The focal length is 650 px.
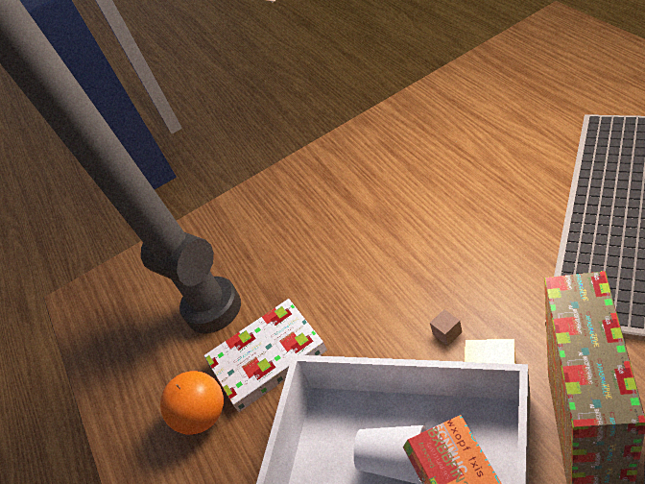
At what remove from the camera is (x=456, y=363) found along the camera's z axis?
2.579ft

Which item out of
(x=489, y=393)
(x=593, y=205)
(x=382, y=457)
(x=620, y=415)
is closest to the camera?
(x=620, y=415)

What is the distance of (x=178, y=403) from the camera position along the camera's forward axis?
862 mm

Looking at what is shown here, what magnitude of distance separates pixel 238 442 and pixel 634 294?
0.565 meters

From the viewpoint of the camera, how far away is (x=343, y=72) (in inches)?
106.40

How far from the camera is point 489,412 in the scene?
0.809 meters

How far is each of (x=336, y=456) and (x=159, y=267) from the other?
35.8 cm

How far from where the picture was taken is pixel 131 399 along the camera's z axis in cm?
98.2

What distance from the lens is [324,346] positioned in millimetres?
934

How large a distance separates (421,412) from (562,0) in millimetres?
2323

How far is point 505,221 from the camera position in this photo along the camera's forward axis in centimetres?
101.1

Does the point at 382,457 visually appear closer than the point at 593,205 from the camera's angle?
Yes

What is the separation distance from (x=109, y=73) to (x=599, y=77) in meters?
1.590

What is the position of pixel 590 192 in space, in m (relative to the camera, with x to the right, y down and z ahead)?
(0.411, -0.076, 0.980)

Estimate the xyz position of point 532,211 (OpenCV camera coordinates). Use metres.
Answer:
(0.329, -0.047, 1.009)

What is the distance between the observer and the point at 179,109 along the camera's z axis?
2845 millimetres

